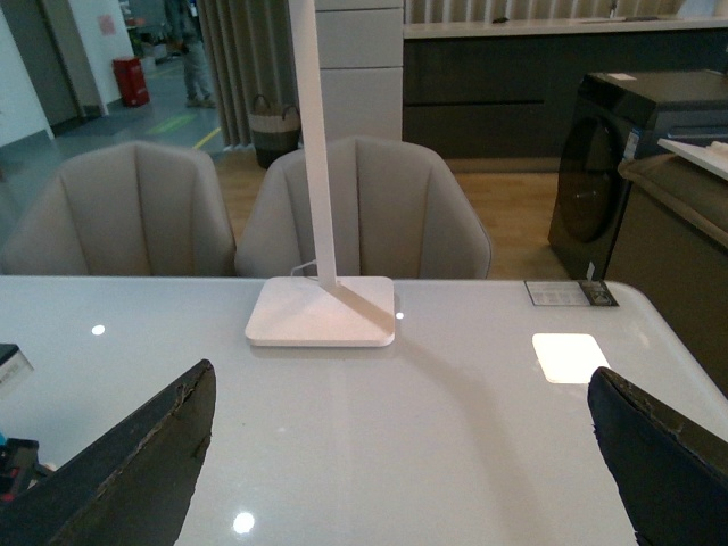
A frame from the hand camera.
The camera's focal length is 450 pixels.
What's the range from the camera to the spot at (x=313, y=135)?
24.7in.

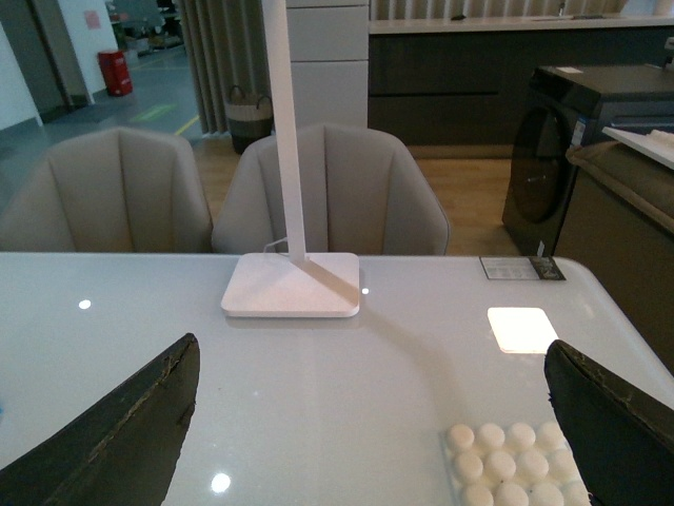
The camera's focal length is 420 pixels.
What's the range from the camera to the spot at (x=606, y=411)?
3.1in.

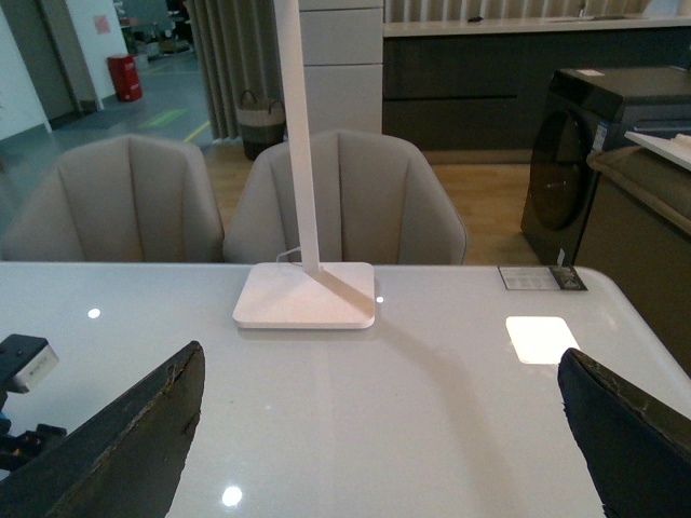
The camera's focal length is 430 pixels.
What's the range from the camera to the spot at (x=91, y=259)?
39.8in.

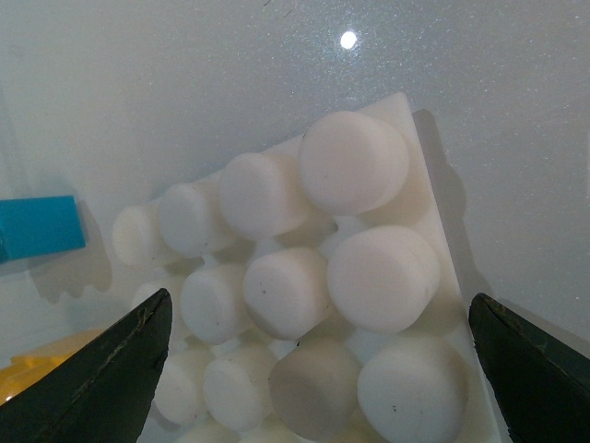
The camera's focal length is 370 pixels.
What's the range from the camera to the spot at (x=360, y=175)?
3.4in.

